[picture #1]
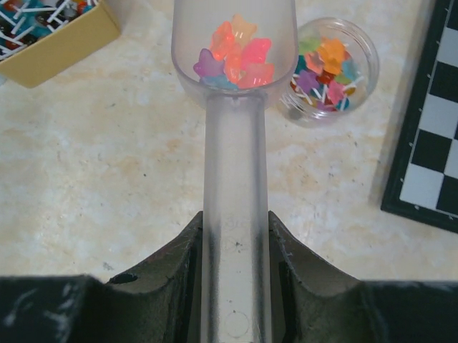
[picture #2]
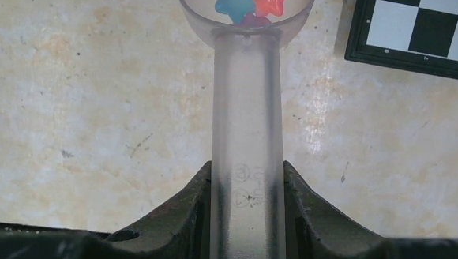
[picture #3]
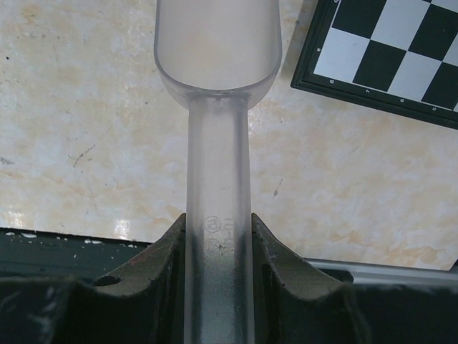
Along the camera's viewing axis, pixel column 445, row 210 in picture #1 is 282 millimetres out.
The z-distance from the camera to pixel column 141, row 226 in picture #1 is 305 millimetres.
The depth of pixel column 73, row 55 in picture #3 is 249 millimetres.
